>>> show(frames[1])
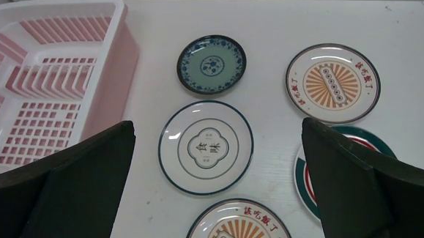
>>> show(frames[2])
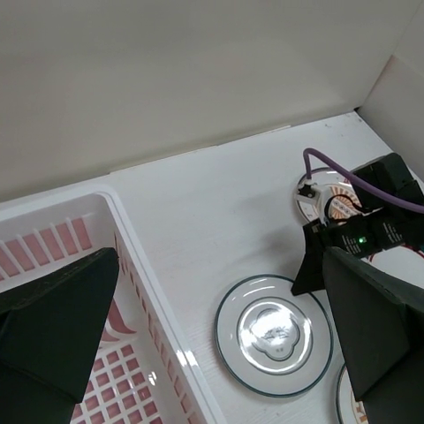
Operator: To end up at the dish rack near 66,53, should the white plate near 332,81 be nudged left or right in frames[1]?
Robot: left
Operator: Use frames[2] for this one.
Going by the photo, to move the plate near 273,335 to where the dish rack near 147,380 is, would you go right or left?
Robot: left
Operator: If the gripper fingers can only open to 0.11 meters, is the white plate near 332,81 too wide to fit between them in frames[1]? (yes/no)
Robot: yes
